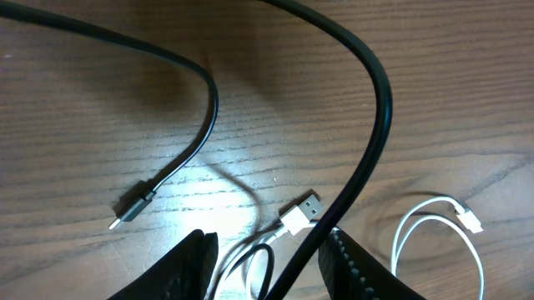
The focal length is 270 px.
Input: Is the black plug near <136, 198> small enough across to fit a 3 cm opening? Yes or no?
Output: Yes
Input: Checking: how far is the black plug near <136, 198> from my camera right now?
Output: 14.4 cm
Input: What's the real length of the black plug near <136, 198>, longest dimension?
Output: 3.4 cm
